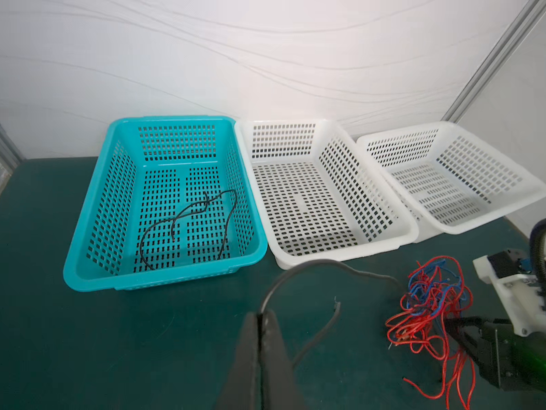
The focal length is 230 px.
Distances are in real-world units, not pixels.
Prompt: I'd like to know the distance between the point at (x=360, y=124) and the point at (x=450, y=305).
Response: Around 473 millimeters.

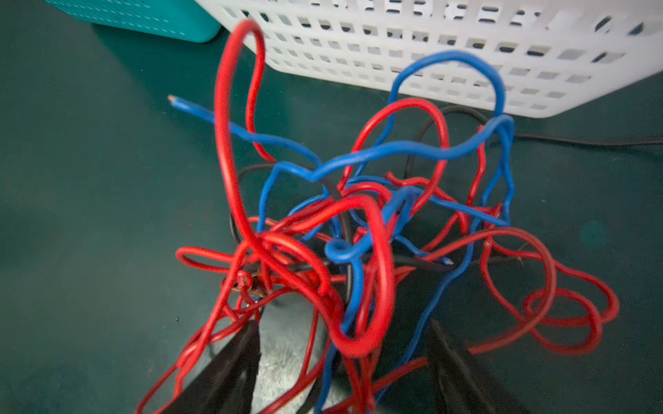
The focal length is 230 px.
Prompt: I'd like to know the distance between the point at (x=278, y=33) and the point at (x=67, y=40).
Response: Around 297 millimeters.

